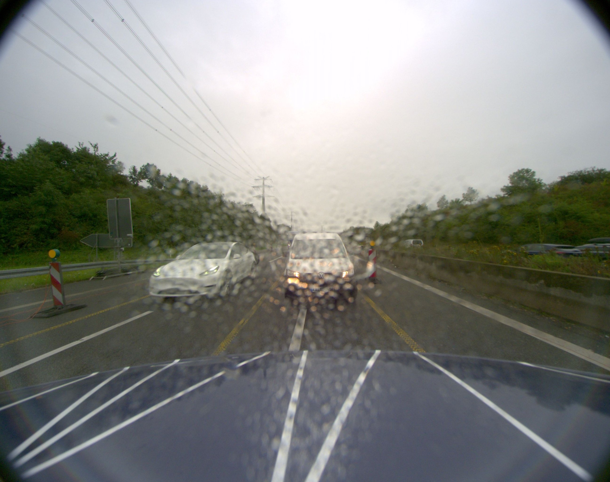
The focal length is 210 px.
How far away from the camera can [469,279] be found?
20.4 ft

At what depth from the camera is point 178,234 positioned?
3153 cm

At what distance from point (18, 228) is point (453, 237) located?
234 ft

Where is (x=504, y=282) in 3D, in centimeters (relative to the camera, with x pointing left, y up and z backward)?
(-470, -92, -509)

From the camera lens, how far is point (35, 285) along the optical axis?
8493mm

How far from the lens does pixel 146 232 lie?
28.6 meters

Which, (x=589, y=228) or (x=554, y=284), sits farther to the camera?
(x=589, y=228)

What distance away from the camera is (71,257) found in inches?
863

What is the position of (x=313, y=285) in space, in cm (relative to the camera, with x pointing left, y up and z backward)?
(-16, -92, -467)

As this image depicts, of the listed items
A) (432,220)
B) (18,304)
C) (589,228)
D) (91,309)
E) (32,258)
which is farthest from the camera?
(432,220)

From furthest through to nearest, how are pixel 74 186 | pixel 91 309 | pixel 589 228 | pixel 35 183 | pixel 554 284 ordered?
pixel 589 228
pixel 74 186
pixel 35 183
pixel 91 309
pixel 554 284

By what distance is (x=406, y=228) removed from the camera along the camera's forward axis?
7538cm

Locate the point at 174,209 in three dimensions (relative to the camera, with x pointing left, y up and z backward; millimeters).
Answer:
(21137, 5424, -34292)

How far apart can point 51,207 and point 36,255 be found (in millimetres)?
4989

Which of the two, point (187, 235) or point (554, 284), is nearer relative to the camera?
point (554, 284)

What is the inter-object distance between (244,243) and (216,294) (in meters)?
44.5

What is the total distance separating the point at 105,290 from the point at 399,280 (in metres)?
11.2

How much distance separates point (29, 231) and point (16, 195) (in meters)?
10.3

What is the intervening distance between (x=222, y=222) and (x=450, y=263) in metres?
46.3

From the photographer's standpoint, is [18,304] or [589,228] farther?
[589,228]

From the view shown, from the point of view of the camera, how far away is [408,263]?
34.7ft

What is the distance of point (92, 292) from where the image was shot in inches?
308

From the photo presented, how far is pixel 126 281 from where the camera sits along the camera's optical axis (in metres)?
9.78
